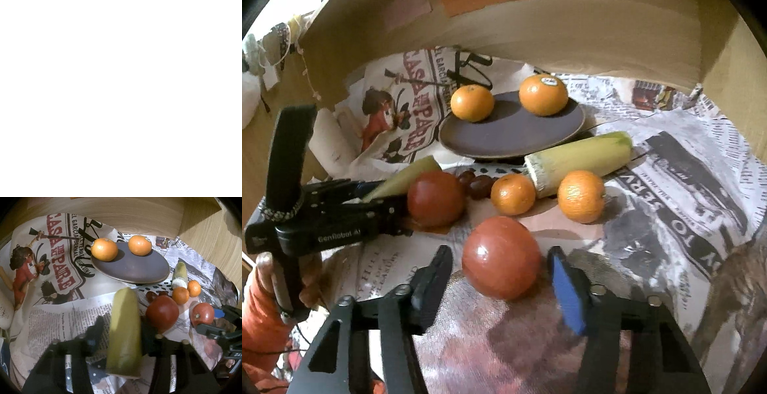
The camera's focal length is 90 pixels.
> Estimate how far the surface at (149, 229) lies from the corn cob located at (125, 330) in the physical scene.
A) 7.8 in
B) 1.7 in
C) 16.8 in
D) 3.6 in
C
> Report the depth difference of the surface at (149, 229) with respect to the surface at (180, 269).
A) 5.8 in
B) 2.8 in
A
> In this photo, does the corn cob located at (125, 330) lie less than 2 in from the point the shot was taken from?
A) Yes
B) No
B
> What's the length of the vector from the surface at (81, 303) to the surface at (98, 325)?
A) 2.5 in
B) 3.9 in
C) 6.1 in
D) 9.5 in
A
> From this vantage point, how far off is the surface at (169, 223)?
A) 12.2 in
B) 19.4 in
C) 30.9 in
A
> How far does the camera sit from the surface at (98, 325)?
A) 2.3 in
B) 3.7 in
B
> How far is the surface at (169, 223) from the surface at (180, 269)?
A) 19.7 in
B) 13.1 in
B
